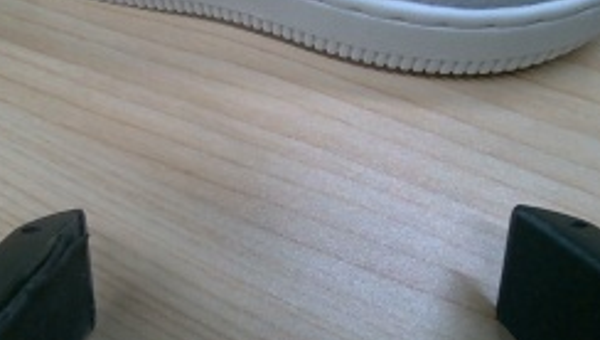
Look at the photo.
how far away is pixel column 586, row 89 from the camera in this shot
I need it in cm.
14.3
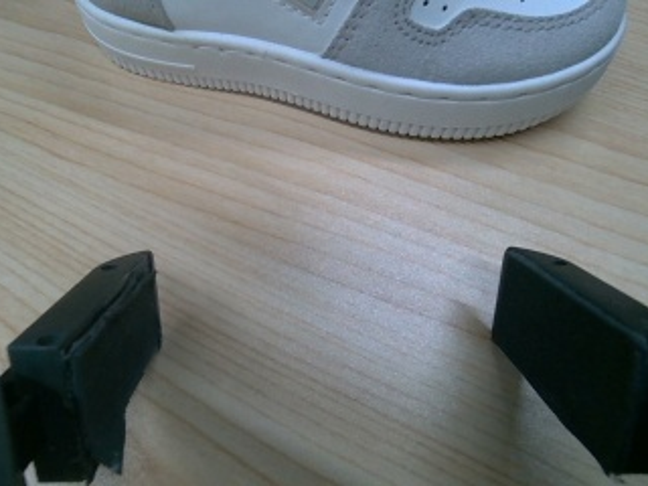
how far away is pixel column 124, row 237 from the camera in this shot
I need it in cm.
11.5
